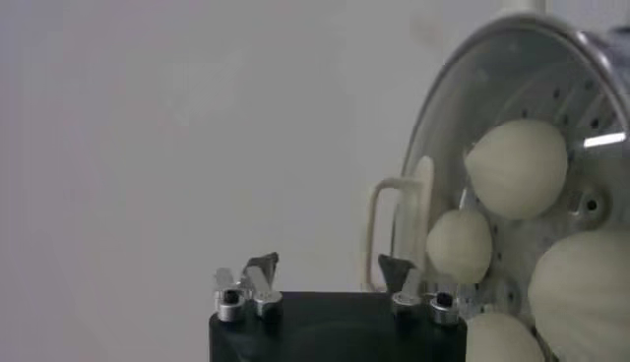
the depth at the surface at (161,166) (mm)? 553 mm
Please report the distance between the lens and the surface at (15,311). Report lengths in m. 0.542 m
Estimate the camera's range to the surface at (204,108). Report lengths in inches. 21.7 in
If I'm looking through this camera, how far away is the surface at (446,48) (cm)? 54.2 cm
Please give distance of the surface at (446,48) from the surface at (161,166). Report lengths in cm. 52.3 cm
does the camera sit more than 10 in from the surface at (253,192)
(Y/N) Y
